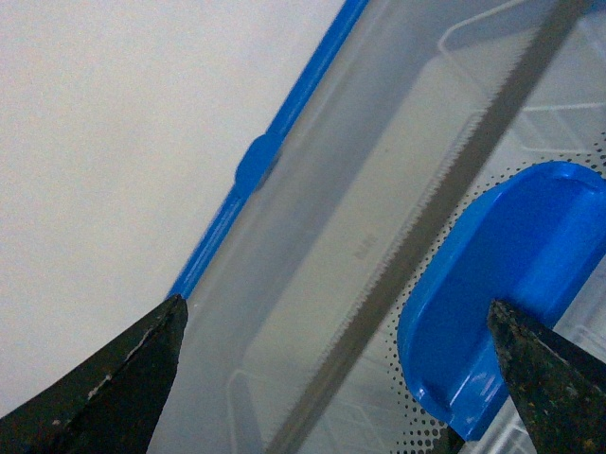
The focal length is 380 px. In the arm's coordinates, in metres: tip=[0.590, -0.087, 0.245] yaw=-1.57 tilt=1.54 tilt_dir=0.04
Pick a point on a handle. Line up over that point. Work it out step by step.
Handle: at (302, 88)
Going straight down, the gripper lands at: (391, 340)
Gap right in the picture ≈ -0.024 m
Gap up in the picture ≈ 0.383 m
Picture right, in the arm's axes = (cos(yaw), sin(yaw)) = (cos(-1.57), sin(-1.57)) = (0.001, -1.000)
Picture up, in the arm's axes = (-sin(yaw), cos(yaw)) = (1.000, 0.001)
Move = gap right × picture right + gap up × picture up = -0.024 × (0.001, -1.000) + 0.383 × (1.000, 0.001) = (0.383, 0.024) m
New position = tip + move = (0.590, -0.087) + (0.383, 0.024) = (0.973, -0.063) m
Distance to move = √(0.383² + 0.024²) = 0.384 m
Lined up before the move (within 0.02 m)? 0.384 ≥ 0.02, so no
